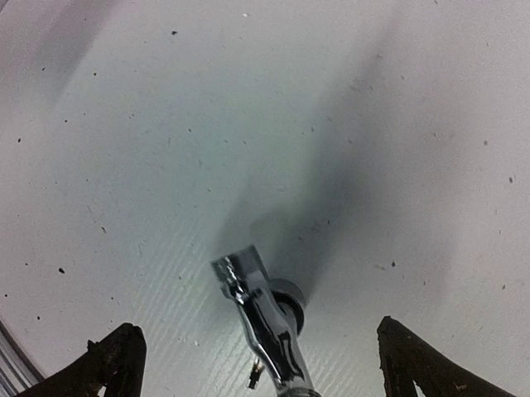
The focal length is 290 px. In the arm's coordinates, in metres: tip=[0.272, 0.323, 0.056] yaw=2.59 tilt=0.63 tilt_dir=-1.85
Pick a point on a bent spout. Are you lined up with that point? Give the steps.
Bent spout: pixel (263, 318)
Spot straight below the gripper: (270, 332)
Gap right in the picture ≈ -0.003 m
Gap up in the picture ≈ 0.006 m
Picture right, in the arm's axes = (cos(yaw), sin(yaw)) = (cos(2.59), sin(2.59)) = (-0.852, 0.524)
Picture up, in the arm's axes = (-sin(yaw), cos(yaw)) = (-0.524, -0.852)
Move = gap right × picture right + gap up × picture up = -0.003 × (-0.852, 0.524) + 0.006 × (-0.524, -0.852) = (-0.001, -0.007) m
Target = tip + move = (0.272, 0.323) + (-0.001, -0.007) = (0.271, 0.316) m
Distance to move = √((-0.001)² + (-0.007)²) = 0.007 m
Lined up (within 0.02 m)? 0.007 < 0.02, so yes
